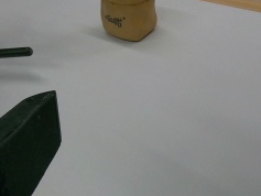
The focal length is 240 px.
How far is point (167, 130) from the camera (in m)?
0.232
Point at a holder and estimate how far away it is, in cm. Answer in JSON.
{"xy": [128, 6], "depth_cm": 31.7}
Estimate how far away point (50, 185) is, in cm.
20.0
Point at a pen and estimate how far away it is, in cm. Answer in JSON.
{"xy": [6, 53], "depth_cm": 29.6}
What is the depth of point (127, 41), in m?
0.357
